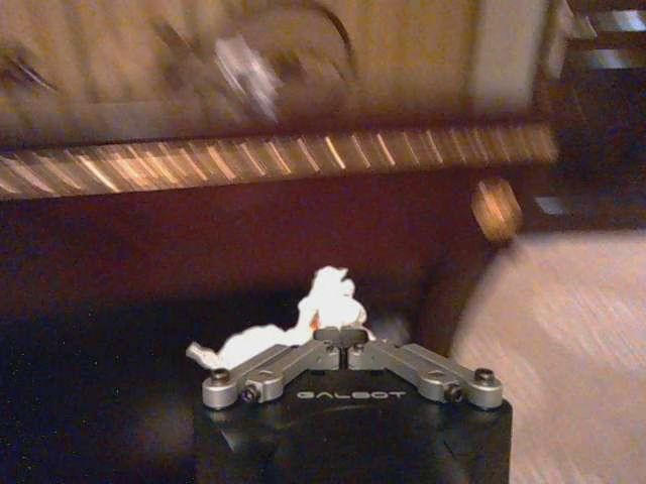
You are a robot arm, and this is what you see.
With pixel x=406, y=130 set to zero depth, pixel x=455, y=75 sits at 1.56 m.
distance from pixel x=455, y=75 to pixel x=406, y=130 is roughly 1.83 m
